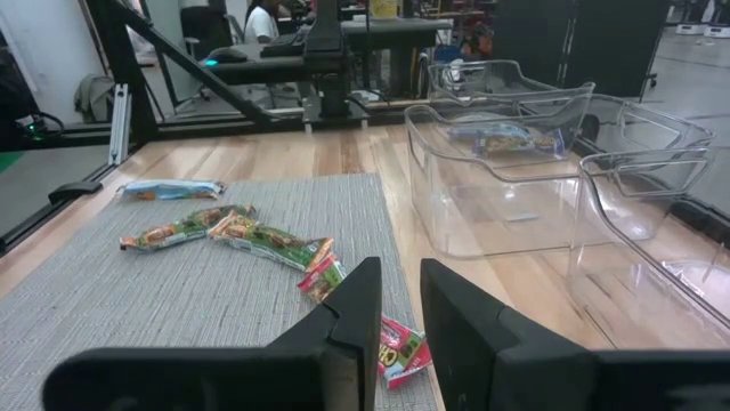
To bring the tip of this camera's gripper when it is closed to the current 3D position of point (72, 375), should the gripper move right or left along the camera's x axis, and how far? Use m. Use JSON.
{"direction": "left", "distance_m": 0.040}

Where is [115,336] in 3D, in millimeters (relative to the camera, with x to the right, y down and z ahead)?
(-192, 99, 282)

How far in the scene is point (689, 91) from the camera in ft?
14.565

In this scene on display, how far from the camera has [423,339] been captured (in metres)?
0.245

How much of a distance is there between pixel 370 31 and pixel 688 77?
5645 mm

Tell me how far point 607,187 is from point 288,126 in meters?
0.560

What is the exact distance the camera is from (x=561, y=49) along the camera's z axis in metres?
4.557

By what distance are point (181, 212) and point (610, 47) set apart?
539.6 cm

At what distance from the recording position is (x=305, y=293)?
318 millimetres

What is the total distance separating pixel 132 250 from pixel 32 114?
23.26 inches

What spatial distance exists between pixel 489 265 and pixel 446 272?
10.66 inches

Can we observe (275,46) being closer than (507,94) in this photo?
No

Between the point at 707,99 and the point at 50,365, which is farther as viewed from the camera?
the point at 707,99

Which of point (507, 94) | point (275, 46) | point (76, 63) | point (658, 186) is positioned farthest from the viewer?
point (76, 63)

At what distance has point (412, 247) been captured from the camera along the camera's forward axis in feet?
1.228

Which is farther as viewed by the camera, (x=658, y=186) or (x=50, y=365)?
(x=658, y=186)

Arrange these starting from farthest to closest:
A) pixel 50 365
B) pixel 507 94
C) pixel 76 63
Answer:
pixel 76 63
pixel 507 94
pixel 50 365

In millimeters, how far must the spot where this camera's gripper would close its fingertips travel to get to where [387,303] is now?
206

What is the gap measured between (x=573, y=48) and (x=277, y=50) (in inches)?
181.02

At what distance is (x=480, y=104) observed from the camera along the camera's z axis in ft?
1.921

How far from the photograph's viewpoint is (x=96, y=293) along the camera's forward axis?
1.068ft

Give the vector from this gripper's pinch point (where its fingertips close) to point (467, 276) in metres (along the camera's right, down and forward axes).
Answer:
(0.081, 0.044, 0.225)

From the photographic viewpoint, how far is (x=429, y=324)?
94 millimetres

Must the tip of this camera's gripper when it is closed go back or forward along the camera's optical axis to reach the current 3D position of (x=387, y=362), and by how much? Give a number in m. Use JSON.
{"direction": "forward", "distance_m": 0.133}

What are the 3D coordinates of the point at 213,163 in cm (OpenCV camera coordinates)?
(-24.3, -7.0, 59.2)

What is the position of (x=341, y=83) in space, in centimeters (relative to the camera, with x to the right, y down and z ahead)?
(-4.5, -23.2, 69.7)

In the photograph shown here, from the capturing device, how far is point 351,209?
44.6 cm
